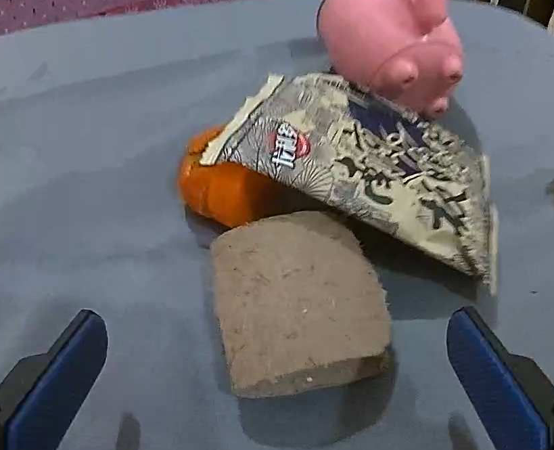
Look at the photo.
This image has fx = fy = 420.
more remote of the worktop at (38,187) and the brown block at (300,302):
The worktop
d(the brown block at (300,302), the worktop at (38,187)):
14.2 centimeters
distance camera to point (398,373):
13.3 centimeters
depth of point (537,77):
27.7 centimeters
spatial distance point (499,100) to point (157,335):
25.3 centimeters
